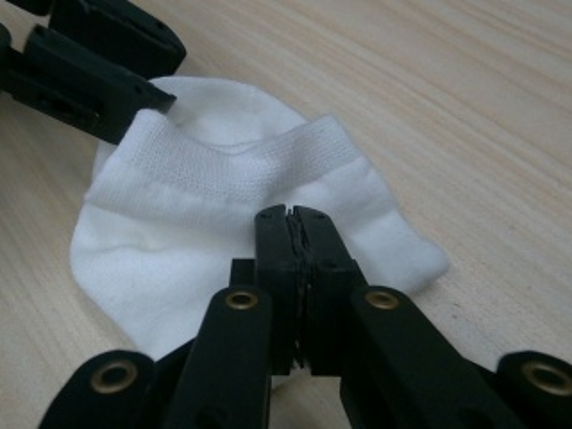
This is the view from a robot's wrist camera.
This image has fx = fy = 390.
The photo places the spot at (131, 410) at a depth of 5 cm.
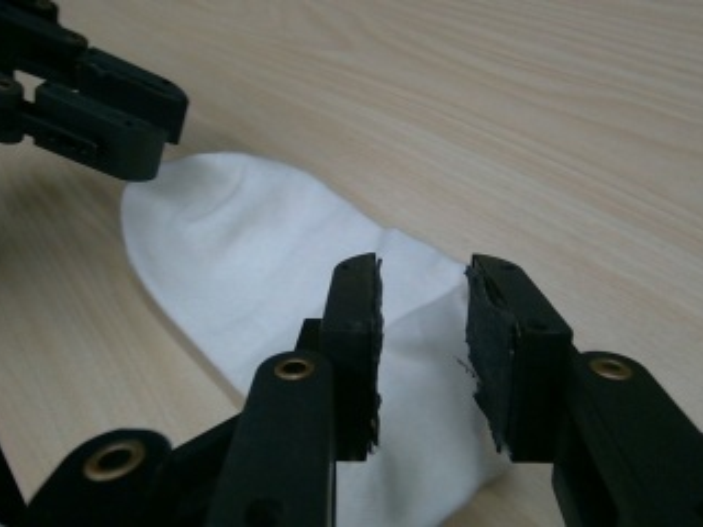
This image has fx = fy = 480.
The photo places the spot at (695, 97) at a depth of 19 cm.
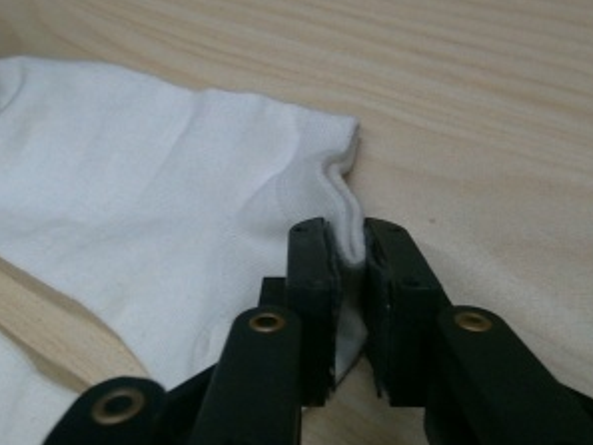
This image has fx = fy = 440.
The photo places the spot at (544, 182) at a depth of 12 cm.
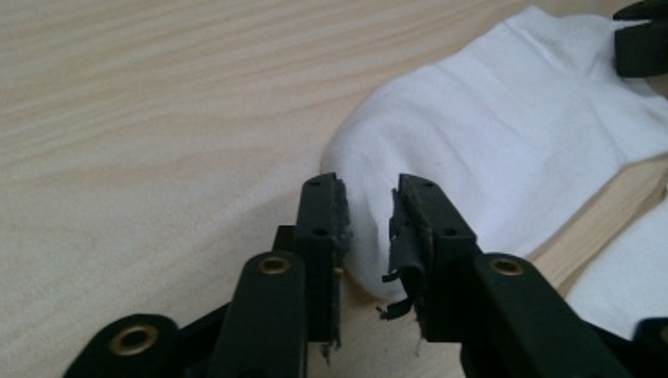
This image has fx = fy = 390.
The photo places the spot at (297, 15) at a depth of 16 cm.
